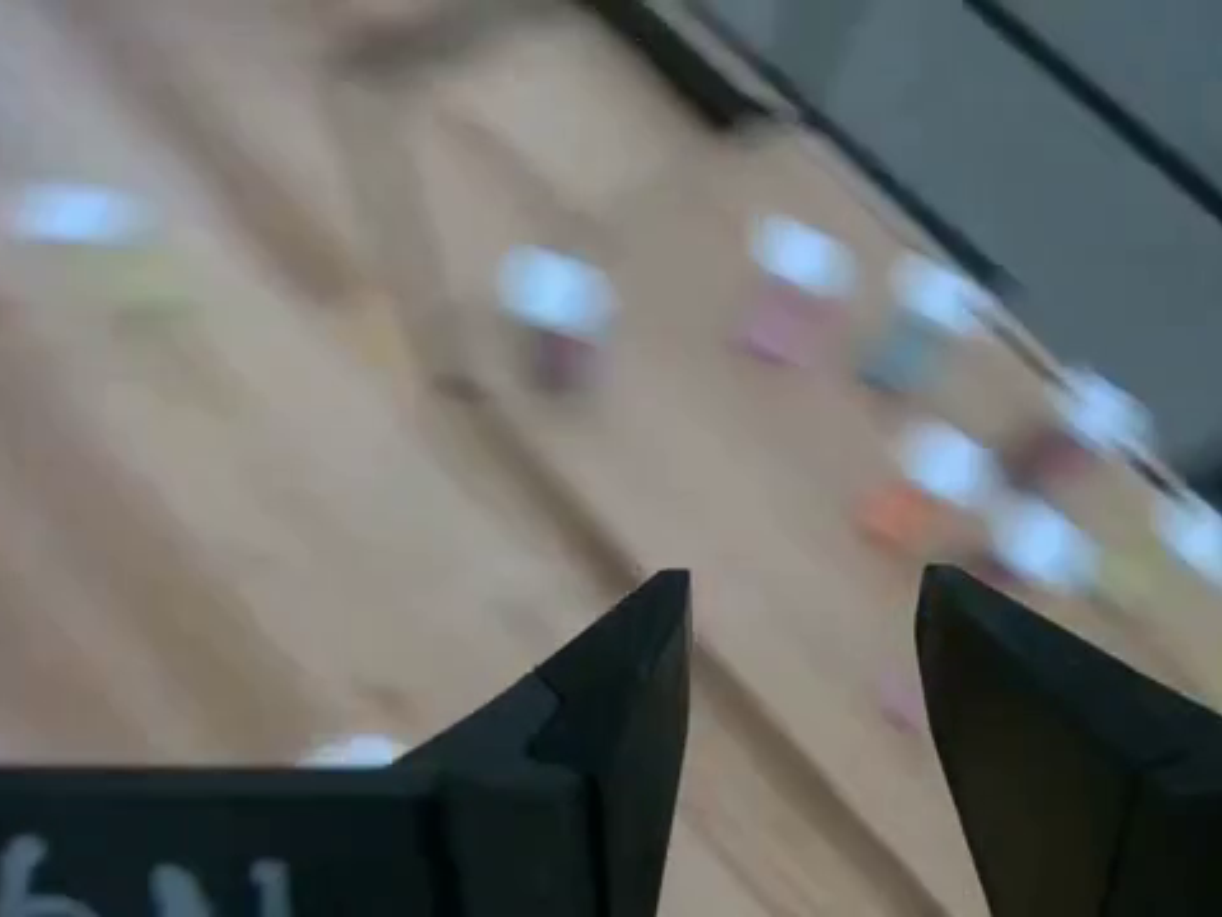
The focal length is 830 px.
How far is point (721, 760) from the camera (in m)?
0.34
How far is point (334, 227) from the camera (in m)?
0.39
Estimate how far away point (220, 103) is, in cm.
39.6
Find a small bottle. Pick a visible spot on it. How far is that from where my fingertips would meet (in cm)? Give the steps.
Where the fingertips would meet: pixel (811, 606), depth: about 10.9 cm
Small bottle: pixel (805, 263), depth: about 38.0 cm
Ahead = object depth - fingertip depth = 38.0 - 10.9 = 27.1 cm
Right of the fingertips: about 2.4 cm
Down from the fingertips: about -11.1 cm
Distance = sqrt(ahead^2 + right^2 + down^2) = sqrt(27.1^2 + 2.4^2 + (-11.1)^2) = 29.4 cm
